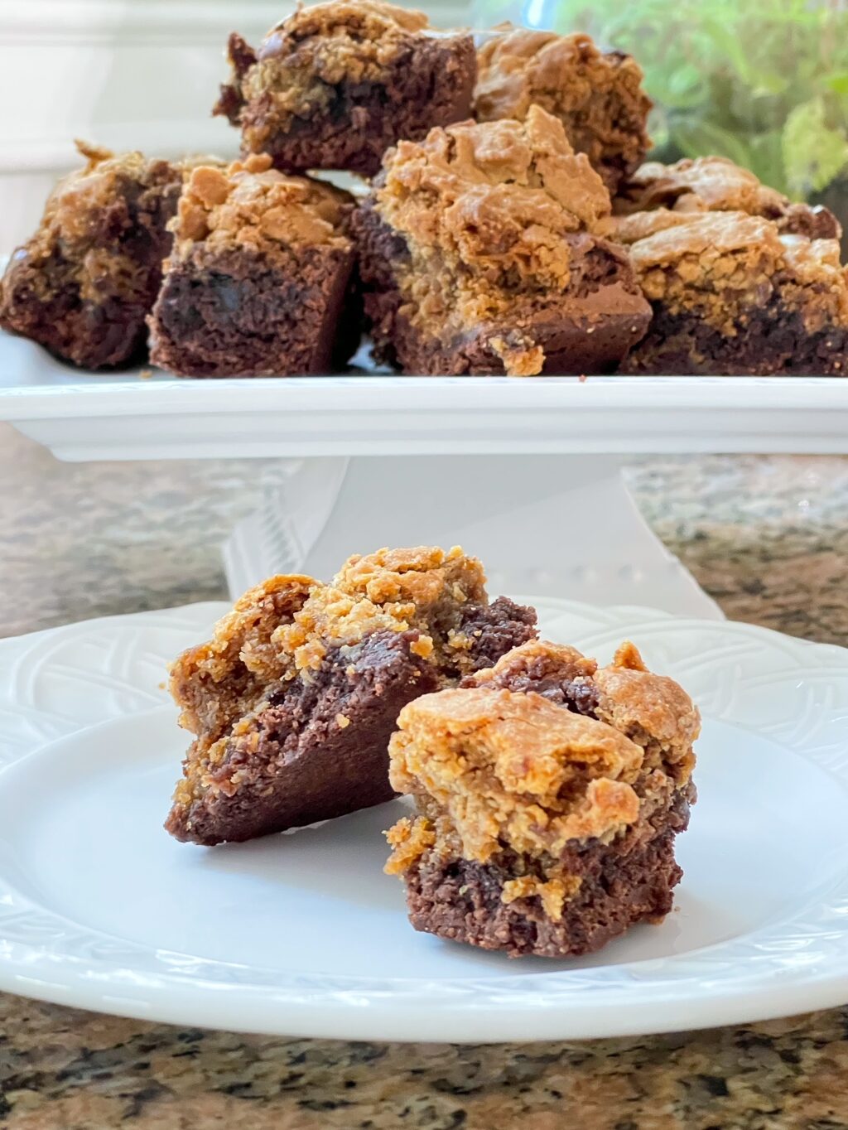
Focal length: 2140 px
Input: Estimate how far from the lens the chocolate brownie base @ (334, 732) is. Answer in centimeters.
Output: Maybe 33.3 cm.
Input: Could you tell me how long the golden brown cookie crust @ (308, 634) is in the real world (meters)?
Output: Looks like 0.054 m.
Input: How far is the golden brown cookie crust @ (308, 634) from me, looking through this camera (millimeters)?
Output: It's about 346 mm away.
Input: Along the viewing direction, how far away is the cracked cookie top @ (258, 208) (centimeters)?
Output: Looks like 47.2 cm.
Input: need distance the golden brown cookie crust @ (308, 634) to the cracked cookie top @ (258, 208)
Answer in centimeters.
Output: About 15.6 cm apart.
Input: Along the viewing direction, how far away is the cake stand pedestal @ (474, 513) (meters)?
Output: The camera is 0.500 m from the cake stand pedestal @ (474, 513).
